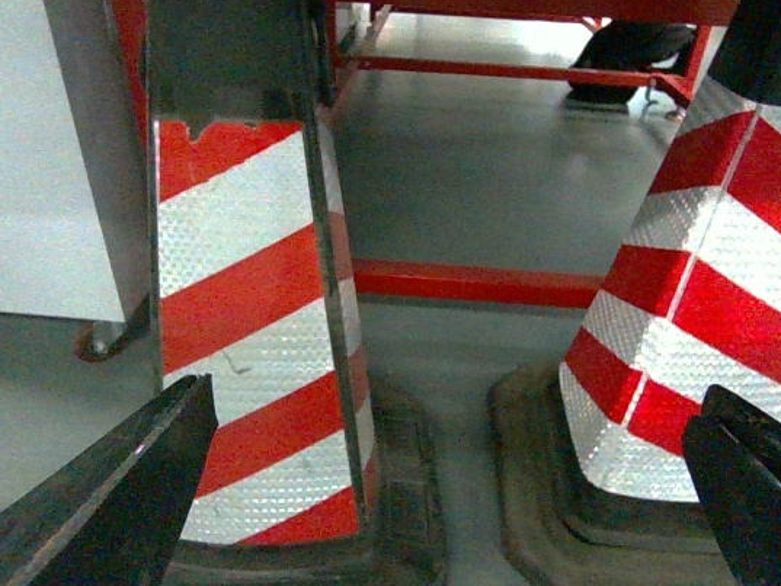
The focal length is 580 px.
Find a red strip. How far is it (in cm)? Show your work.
Pixel: (239, 301)
Endpoints: (162, 339), (318, 260)
Size in the image = √((318 - 162)² + (339 - 260)²) = 175 px
Physical size ≈ 13.5 cm
Depth = focal length · physical size / size in the image = 580 · 13.5 / 175 = 44.7 cm
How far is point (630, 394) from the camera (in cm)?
57.6
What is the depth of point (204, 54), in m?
0.365
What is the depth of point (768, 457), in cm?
8.3
